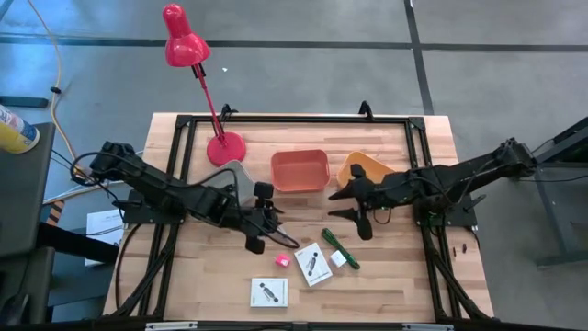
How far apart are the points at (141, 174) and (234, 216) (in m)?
0.224
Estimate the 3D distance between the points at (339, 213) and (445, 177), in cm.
25.5
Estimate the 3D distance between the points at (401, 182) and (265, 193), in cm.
34.0
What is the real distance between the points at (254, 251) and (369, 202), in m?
0.331
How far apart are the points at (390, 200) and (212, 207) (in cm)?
41.4
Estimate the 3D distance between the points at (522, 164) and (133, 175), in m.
0.872
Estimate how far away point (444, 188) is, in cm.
65.1
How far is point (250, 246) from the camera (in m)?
0.780
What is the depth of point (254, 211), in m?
0.659
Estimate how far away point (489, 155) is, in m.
0.667
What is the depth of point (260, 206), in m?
0.785
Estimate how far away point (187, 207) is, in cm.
64.9
